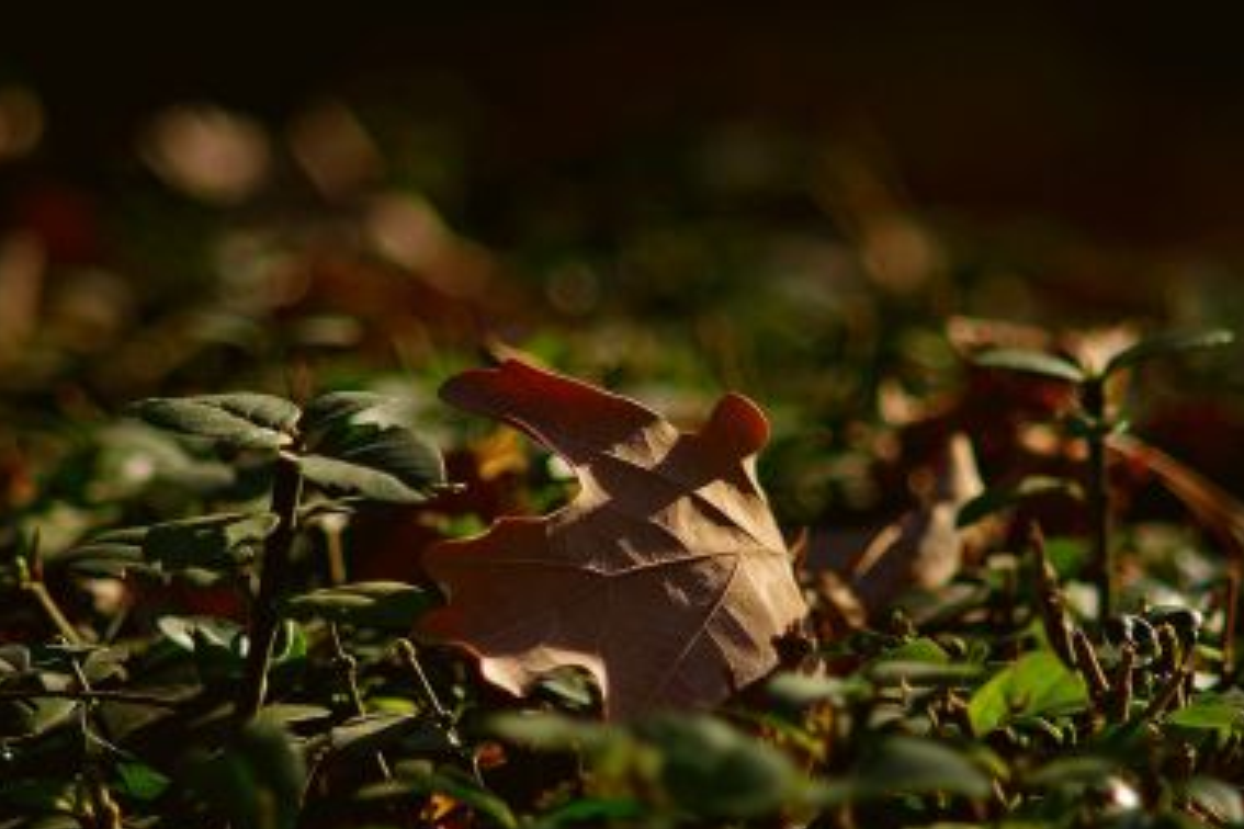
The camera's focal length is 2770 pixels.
| the brown leaf fragment near (623, 551) real width | 2.7 inches |
| the plant stem near (271, 590) observed depth | 19.2 inches |
